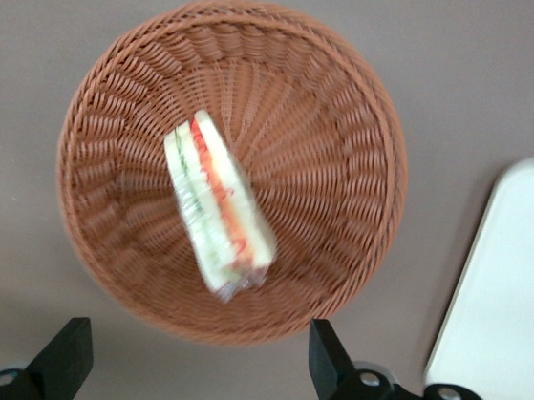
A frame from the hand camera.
Which way must the camera pan, left or right, for the cream tray at pixel (496, 305) to leave the frame without ever passing the middle? Answer: Left.
Of the left or right border of the picture, which does the round reddish-brown basket at pixel (115, 96) sit away from? Answer: Right.
